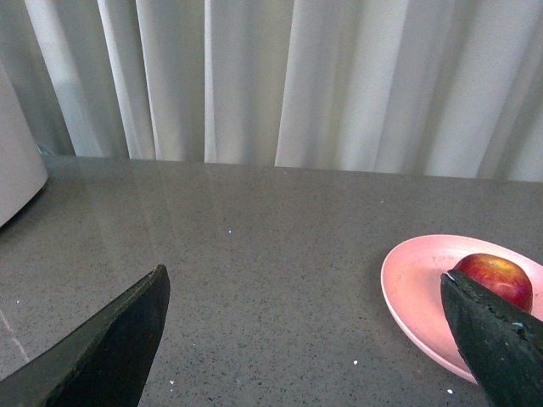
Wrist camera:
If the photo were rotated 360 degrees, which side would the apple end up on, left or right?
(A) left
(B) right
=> (B) right
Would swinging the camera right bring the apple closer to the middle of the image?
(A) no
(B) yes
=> (B) yes
